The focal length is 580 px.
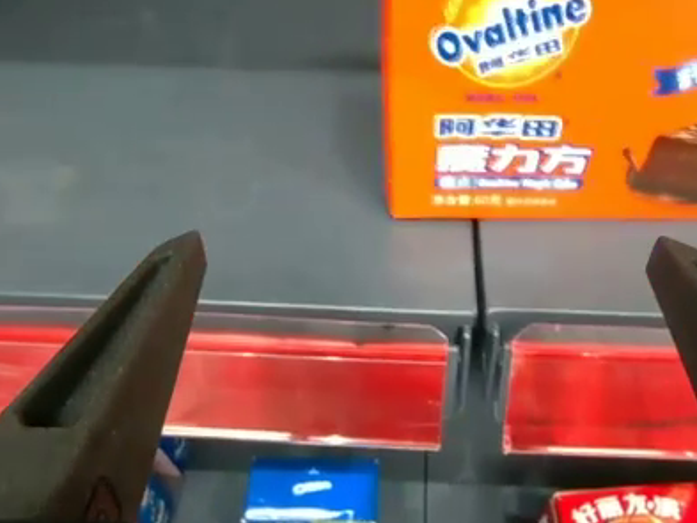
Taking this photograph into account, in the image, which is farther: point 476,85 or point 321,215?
point 321,215

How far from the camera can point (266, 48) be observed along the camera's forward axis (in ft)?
0.985

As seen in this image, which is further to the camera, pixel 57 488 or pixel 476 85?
pixel 476 85

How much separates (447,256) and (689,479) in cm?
51.3

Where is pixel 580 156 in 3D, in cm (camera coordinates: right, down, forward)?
(7.8, -3.5, 18.9)

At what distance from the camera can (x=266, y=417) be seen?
0.668 ft

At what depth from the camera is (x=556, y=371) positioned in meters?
0.181

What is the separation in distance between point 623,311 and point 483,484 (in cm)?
44.1

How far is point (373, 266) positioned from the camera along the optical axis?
20.4 cm

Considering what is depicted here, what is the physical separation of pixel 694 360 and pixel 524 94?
100 mm

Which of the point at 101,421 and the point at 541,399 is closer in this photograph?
the point at 101,421

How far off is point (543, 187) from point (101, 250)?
0.522ft

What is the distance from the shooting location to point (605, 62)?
163mm

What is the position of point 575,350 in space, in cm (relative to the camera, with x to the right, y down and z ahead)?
(7.2, 2.8, 17.7)

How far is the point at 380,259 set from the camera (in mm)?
206

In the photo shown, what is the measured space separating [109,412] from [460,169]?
0.474 feet

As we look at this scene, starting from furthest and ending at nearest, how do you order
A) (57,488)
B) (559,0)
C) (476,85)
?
1. (476,85)
2. (559,0)
3. (57,488)

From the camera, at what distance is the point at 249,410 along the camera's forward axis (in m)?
0.203

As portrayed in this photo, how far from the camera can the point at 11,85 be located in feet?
0.943

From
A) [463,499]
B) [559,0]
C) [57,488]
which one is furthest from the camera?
[463,499]

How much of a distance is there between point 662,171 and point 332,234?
11.7cm

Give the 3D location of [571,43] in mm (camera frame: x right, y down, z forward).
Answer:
(63, -62, 160)

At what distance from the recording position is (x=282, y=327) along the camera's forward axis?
192 mm
